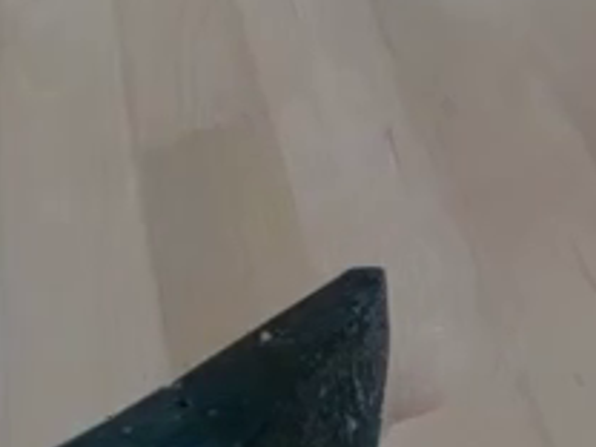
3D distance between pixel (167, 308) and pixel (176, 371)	0.022m.
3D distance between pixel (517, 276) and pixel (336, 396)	0.197m.
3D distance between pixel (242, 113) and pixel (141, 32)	0.066m.
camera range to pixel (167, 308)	0.302m.
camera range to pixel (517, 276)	0.273m.
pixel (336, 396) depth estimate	0.086m.
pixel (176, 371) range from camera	0.289m.
